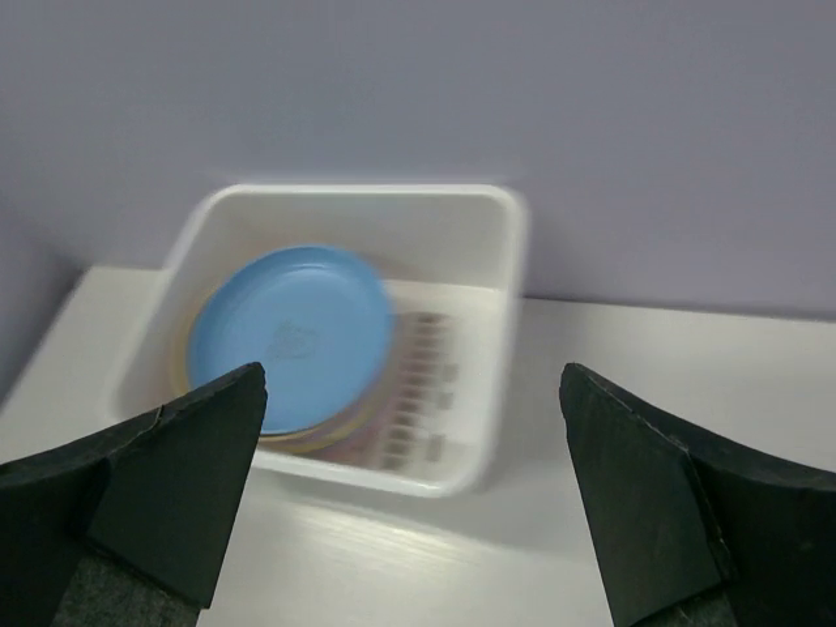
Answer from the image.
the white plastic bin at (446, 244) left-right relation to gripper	right
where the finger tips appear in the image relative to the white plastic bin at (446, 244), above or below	below
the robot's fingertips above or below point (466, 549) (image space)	above
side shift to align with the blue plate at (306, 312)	4.6 inches left
